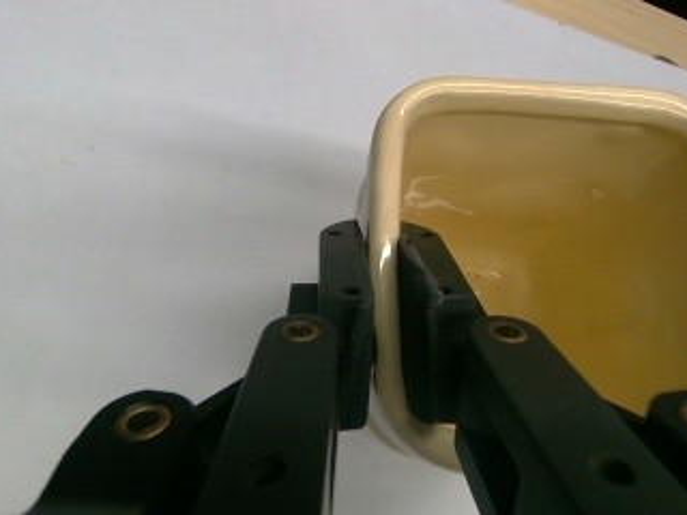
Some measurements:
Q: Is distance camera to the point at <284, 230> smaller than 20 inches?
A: Yep.
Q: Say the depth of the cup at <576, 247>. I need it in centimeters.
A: 18.3 centimeters.
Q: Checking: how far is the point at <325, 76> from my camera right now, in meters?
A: 0.234 meters.
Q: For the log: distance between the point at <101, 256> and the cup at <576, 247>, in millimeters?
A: 182 millimeters.
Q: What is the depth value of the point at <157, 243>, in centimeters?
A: 18.1 centimeters.
